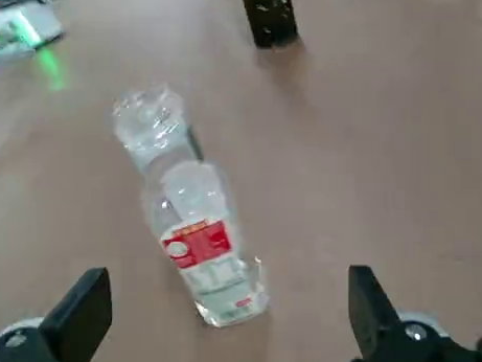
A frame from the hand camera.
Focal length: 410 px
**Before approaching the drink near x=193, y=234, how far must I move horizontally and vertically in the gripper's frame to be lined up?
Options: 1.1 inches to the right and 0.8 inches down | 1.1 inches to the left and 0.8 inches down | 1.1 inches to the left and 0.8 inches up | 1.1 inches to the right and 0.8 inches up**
1.1 inches to the left and 0.8 inches down

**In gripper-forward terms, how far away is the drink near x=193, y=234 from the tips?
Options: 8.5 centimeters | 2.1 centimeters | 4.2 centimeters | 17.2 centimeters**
8.5 centimeters

